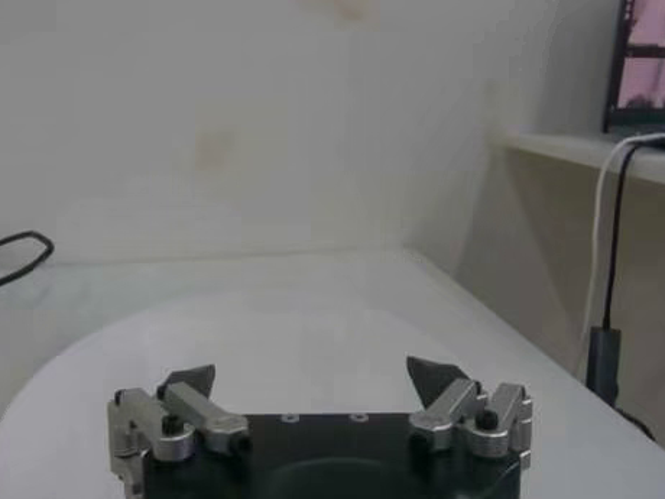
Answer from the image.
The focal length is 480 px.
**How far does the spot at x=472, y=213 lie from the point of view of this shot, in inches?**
28.2 inches

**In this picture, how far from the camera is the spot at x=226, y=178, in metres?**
0.601 metres

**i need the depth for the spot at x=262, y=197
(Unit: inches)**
24.5 inches

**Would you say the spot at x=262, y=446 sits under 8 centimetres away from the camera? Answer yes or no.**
no

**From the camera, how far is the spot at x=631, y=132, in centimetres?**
63.0 centimetres

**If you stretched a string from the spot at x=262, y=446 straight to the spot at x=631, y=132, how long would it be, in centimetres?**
65.8 centimetres

